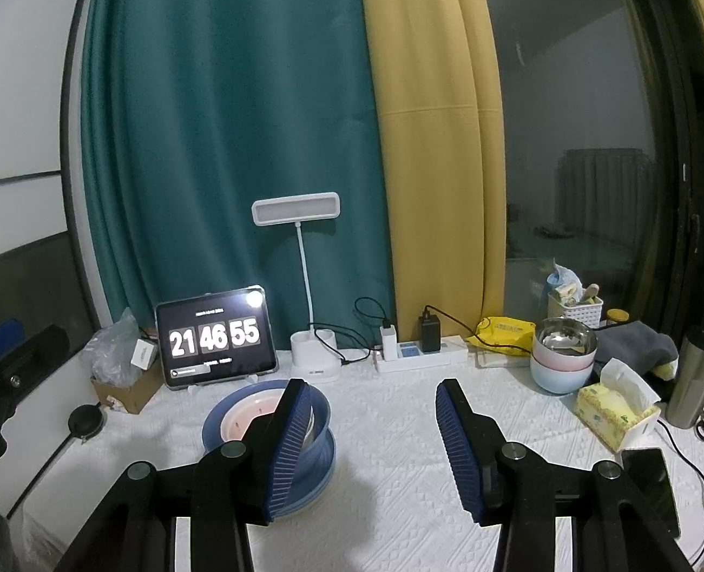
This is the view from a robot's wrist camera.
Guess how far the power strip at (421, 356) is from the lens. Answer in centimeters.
63.5

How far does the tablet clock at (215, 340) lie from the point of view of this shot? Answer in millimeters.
639

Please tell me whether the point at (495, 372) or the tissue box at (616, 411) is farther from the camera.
point at (495, 372)

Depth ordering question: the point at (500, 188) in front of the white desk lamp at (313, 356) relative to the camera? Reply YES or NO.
YES

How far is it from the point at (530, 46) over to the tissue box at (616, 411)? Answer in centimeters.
101.8

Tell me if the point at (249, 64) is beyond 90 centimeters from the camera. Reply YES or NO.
NO

